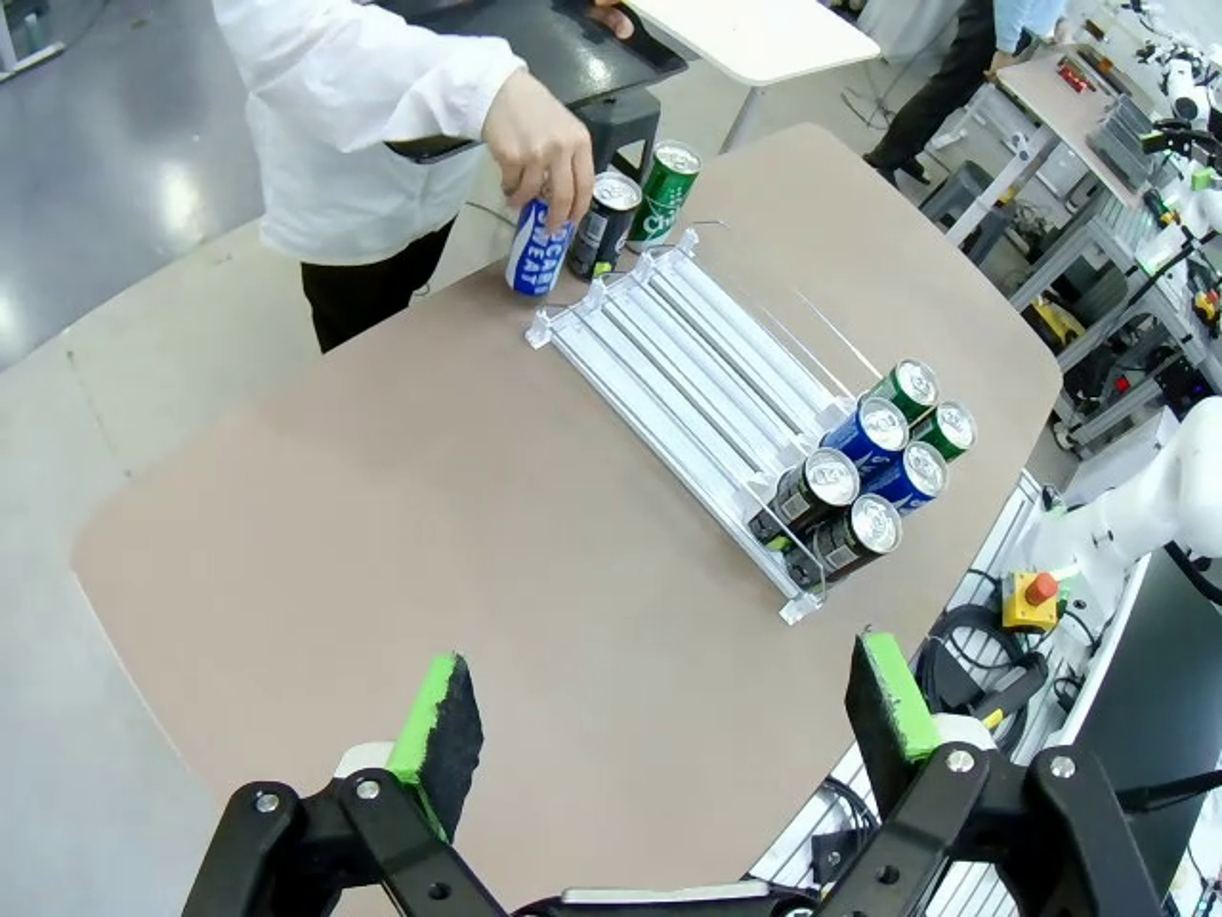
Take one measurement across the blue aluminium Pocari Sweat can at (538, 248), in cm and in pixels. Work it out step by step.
Physical span: about 4.7 cm
Opposite edges: (515, 241), (562, 257)
Apparent span = sqrt((562 - 515)^2 + (257 - 241)^2) = 50 px
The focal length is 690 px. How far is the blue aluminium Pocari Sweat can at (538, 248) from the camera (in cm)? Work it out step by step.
Depth = focal length * physical span / apparent span = 690 * 4.7 / 50 = 64.9 cm
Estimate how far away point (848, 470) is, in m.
0.552
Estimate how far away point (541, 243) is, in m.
0.609
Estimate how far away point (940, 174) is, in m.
2.904
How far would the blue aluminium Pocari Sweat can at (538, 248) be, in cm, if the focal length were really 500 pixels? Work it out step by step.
Depth = focal length * physical span / apparent span = 500 * 4.7 / 50 = 47.0 cm
